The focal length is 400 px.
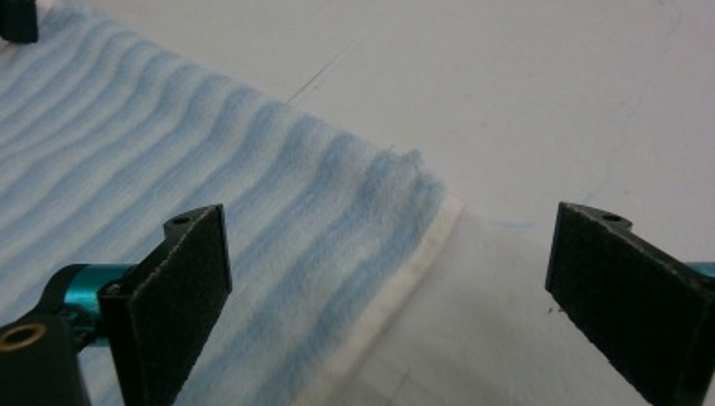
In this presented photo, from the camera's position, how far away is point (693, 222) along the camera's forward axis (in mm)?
134

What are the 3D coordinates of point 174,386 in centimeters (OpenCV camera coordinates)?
(-3.3, 3.4, 7.1)

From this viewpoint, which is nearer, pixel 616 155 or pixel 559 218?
pixel 559 218

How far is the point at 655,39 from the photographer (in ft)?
0.62

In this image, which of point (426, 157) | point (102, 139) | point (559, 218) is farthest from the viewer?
point (102, 139)

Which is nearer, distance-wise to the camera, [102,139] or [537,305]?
[537,305]

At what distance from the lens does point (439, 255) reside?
138 mm

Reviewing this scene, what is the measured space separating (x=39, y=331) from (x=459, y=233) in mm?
119

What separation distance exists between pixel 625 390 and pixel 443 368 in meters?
0.05

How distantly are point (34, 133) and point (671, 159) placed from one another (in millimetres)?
290

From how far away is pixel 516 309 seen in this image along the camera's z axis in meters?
0.12

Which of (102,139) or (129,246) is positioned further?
(102,139)

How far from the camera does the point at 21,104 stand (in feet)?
0.72

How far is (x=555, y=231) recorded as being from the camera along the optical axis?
9.6 cm

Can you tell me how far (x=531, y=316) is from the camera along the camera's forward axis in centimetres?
12.3

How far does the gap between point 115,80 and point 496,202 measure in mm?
213

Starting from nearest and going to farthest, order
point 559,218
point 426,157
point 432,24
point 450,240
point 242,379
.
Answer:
point 559,218
point 242,379
point 450,240
point 426,157
point 432,24

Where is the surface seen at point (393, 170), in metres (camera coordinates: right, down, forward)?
(0.014, -0.013, 0.161)

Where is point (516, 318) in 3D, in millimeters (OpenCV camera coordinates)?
(49, 35, 123)

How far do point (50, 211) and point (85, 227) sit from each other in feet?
0.08

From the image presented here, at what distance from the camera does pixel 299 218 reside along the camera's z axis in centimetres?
15.3

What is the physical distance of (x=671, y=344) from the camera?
0.215 feet

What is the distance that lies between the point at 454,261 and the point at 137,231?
12.2cm
